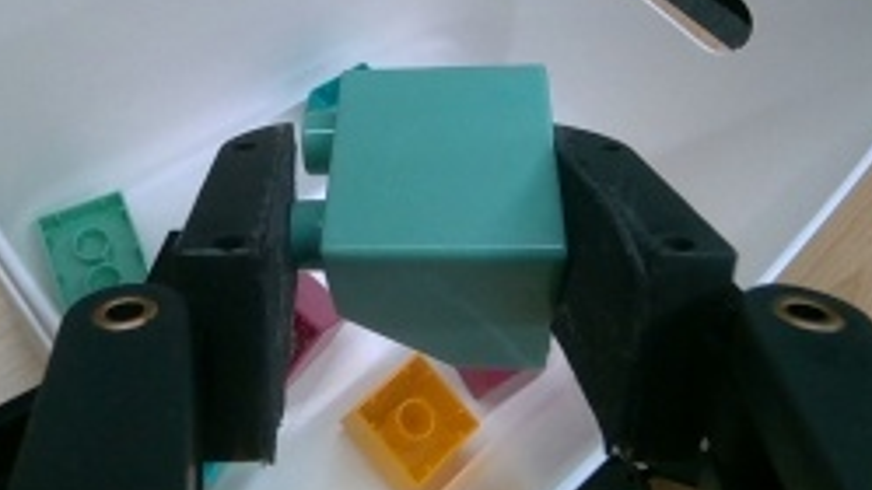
Dragging a cursor across the photo from the right edge to the left edge, which would it pass first, the orange brick at (411, 421) or the teal block at (92, 246)?
(1) the orange brick
(2) the teal block
1
If you average the pixel positions of the orange brick at (411, 421) and the teal block at (92, 246), is the result to the right or left of the orange brick at (411, 421)?
(1) right
(2) left
2
